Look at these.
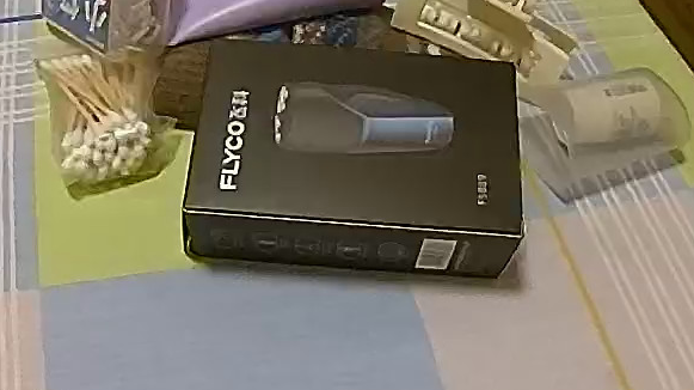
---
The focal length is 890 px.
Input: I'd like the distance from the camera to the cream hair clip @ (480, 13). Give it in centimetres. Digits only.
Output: 40.5
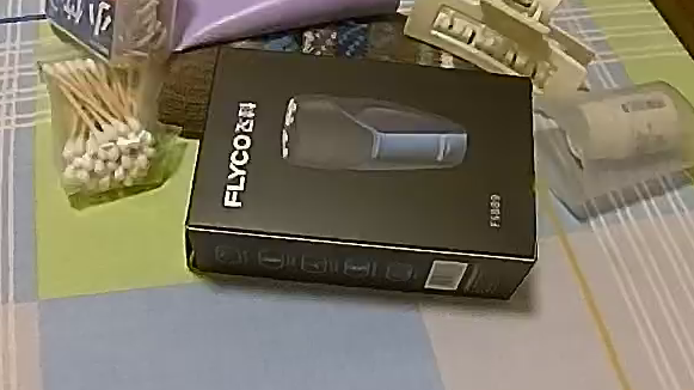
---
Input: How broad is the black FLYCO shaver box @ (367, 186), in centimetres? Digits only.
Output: 8.7
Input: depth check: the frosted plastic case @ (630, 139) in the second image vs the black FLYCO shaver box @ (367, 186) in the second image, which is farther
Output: frosted plastic case
